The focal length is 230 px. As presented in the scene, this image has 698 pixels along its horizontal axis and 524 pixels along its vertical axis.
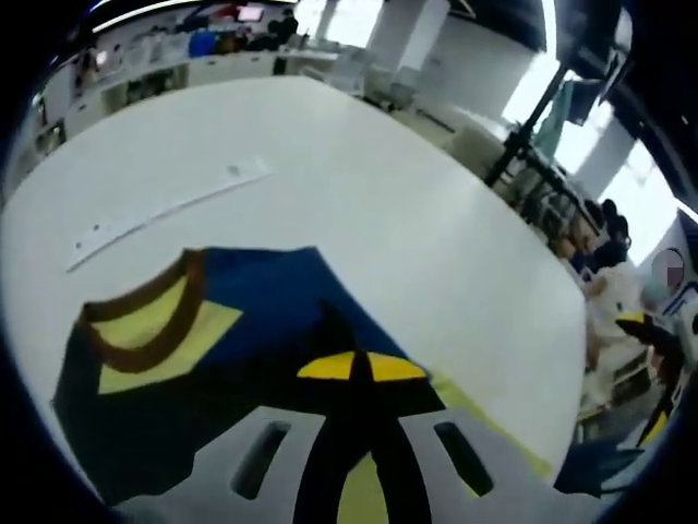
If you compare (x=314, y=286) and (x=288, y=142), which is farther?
(x=288, y=142)

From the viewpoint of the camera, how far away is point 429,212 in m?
0.318

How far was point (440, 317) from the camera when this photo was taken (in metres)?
0.211

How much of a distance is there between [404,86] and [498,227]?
3106 millimetres

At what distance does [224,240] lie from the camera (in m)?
0.189

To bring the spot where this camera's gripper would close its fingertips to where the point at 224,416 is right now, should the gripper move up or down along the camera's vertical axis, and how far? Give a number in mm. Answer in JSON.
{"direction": "down", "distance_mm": 56}

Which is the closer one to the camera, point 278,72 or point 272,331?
point 272,331

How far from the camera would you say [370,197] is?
29.6 centimetres

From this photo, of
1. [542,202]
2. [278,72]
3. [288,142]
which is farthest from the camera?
[278,72]

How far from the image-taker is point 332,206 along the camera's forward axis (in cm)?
26.0

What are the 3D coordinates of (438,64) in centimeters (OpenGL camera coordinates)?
(157.9, 372.6, -319.2)

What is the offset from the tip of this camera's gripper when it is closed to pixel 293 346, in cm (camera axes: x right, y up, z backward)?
(-4.3, -1.5, -2.7)

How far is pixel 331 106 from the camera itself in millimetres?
505

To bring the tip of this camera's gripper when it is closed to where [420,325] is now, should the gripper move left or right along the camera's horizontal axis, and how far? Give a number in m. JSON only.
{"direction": "right", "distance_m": 0.059}

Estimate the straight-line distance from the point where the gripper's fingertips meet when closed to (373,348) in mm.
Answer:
51

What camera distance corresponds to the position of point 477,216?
365mm

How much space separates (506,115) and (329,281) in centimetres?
470.6

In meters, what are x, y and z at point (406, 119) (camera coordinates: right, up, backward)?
(0.812, 2.300, -3.400)

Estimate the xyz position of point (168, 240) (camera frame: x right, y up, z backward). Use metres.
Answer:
(-0.182, 0.014, -0.166)

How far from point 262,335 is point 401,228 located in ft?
0.644

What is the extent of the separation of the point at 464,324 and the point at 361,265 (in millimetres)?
123

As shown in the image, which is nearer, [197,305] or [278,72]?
[197,305]

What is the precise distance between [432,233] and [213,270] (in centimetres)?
25.3

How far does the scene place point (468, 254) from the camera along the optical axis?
0.288 m

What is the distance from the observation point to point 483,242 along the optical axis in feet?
1.049

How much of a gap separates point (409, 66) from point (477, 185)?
393.0cm

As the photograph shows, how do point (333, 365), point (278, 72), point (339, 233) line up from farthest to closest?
point (278, 72) > point (339, 233) > point (333, 365)
